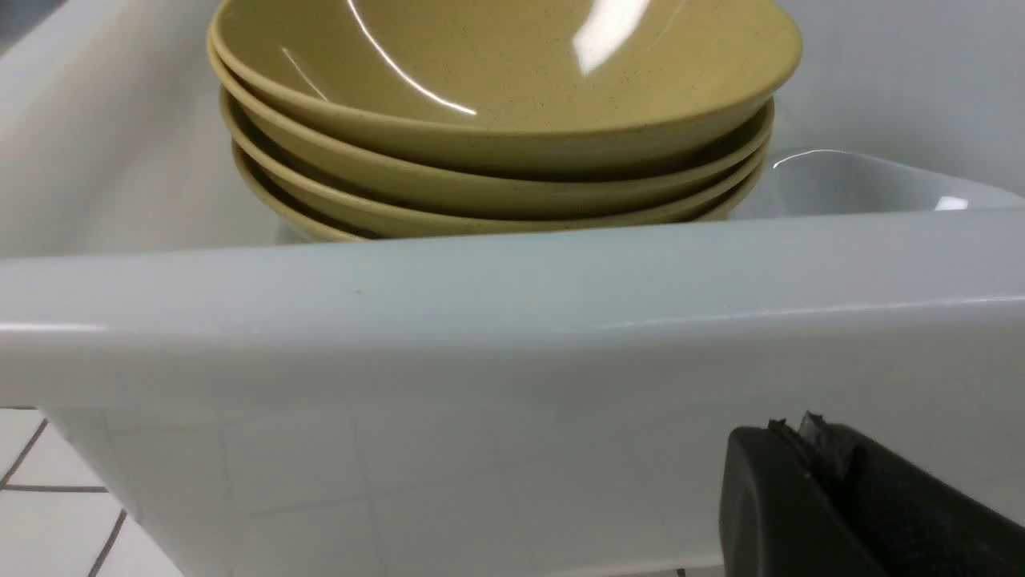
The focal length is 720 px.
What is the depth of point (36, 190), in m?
0.175
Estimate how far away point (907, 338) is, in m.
0.134
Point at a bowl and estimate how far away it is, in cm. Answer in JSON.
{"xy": [528, 89], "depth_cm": 35.3}
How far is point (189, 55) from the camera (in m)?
0.274
